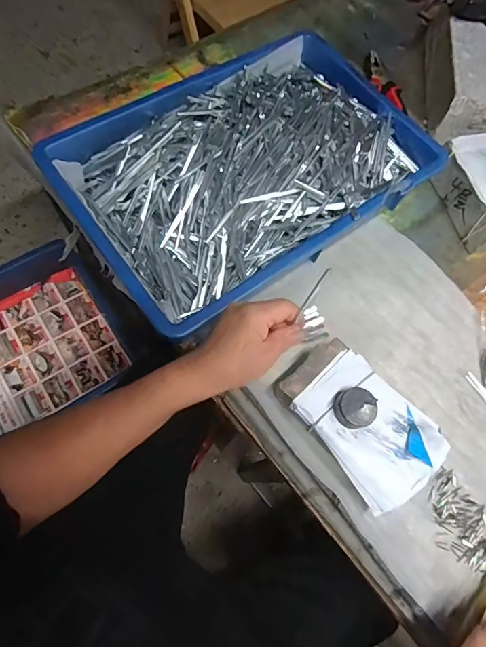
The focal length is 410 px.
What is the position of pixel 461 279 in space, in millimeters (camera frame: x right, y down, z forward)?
(287, -58, 534)

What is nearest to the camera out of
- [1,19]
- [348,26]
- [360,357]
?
[360,357]

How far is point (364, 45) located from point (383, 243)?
0.378 metres

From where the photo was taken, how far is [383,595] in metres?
0.406

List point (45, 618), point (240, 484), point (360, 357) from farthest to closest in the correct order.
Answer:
point (240, 484)
point (360, 357)
point (45, 618)

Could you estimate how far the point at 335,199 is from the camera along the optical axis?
18.68 inches

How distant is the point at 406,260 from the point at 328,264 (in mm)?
107

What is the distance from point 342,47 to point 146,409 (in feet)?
2.167

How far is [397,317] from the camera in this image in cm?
50.4

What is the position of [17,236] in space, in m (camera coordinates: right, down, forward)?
(-0.591, -0.229, 1.066)

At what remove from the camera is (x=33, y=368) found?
2.256ft

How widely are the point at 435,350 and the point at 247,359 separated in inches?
10.86

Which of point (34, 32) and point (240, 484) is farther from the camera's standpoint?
point (34, 32)

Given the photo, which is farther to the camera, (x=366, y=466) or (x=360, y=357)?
(x=360, y=357)

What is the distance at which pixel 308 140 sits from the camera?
0.492 m

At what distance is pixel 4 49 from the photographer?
1.163 meters

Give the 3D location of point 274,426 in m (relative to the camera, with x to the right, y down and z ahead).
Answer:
(0.033, 0.109, 0.430)

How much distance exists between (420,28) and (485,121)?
260mm

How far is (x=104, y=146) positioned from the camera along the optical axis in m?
0.492

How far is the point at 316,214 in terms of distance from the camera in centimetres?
47.5

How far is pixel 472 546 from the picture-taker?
0.416m

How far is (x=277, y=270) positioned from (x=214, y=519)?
66.8cm
